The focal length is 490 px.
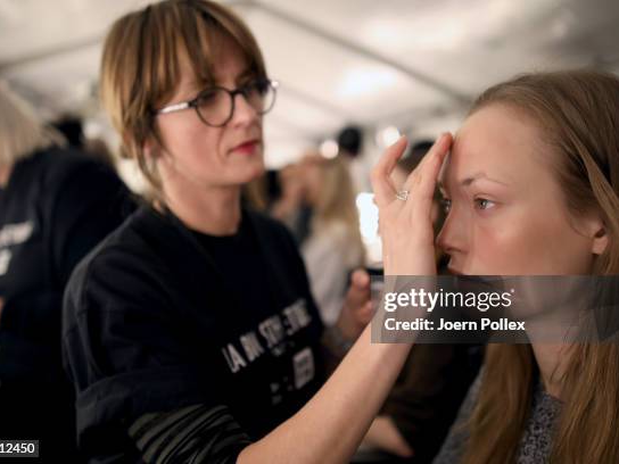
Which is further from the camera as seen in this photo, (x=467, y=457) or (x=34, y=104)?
(x=34, y=104)

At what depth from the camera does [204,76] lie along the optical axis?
0.77 meters

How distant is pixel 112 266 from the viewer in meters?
0.66

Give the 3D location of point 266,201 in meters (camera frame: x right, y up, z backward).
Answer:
(-0.26, 0.19, -3.05)

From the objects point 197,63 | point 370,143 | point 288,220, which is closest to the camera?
point 197,63

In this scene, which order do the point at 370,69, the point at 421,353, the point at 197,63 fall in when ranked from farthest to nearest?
the point at 370,69 → the point at 421,353 → the point at 197,63

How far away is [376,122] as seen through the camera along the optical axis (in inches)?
210

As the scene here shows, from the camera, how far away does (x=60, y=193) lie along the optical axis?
105 cm

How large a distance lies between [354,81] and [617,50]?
6.56 feet

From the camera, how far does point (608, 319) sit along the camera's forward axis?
607mm

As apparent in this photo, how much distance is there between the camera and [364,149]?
5.70 metres

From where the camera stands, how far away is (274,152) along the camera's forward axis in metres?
7.01

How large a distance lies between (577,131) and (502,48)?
2439mm

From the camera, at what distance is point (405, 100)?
177 inches

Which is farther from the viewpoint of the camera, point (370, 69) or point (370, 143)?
point (370, 143)

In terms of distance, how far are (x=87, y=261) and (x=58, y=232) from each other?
40 centimetres

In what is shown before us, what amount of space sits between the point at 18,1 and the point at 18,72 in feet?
3.03

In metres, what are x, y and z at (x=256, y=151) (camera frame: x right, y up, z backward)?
(-0.09, 0.13, -0.82)

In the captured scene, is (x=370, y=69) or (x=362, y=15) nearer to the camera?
(x=362, y=15)

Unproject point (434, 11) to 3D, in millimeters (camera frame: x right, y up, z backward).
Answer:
(638, 1128, -2529)

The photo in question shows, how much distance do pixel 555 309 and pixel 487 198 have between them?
0.17m

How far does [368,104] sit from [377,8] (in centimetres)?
213

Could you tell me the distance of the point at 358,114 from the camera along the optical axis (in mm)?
5251
